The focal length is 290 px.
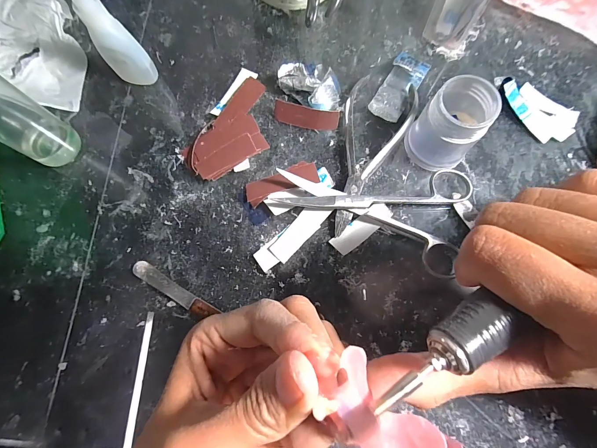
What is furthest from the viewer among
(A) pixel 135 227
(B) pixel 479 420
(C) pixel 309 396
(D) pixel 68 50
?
(D) pixel 68 50

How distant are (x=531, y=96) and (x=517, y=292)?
0.213 metres

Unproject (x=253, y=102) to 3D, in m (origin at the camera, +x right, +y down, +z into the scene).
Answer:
(-0.036, -0.096, 0.230)

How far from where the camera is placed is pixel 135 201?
21.5 centimetres

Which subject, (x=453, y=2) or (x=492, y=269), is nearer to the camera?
(x=492, y=269)

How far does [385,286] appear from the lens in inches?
7.72

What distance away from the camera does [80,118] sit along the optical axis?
231 mm

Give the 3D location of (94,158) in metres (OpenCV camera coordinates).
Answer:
(-0.158, -0.050, 0.224)

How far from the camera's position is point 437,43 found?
0.794 feet

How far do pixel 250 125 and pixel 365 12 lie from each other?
15.1cm

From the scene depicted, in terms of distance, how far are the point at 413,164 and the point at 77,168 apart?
0.839 feet

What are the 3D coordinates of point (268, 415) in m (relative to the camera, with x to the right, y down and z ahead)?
(-0.009, 0.061, 0.092)

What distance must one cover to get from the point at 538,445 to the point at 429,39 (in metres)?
0.296

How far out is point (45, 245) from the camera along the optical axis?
207 mm

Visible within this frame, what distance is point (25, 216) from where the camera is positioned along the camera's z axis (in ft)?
0.702

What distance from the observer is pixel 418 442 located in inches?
3.58

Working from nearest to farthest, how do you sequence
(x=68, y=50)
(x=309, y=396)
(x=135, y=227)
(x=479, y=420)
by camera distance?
(x=309, y=396), (x=479, y=420), (x=135, y=227), (x=68, y=50)

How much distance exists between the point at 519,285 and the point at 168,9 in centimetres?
32.9

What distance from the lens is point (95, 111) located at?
23.4 cm

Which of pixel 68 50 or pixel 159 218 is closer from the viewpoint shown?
pixel 159 218

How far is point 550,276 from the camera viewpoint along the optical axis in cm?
8.7

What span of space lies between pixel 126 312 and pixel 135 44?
191 mm

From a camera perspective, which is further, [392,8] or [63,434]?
[392,8]
